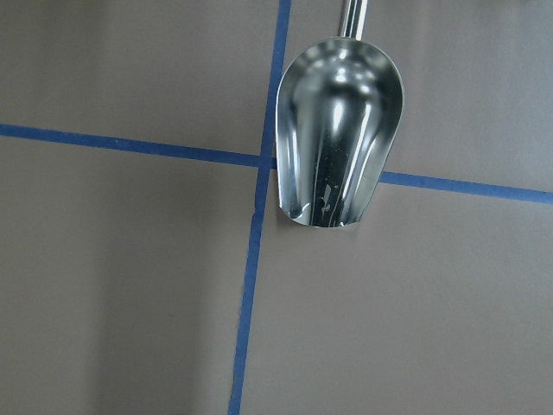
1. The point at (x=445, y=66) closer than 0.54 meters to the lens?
Yes.
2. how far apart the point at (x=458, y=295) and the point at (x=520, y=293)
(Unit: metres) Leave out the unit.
0.056
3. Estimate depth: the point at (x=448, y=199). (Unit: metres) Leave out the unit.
0.347
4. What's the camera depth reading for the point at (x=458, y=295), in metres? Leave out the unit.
0.347
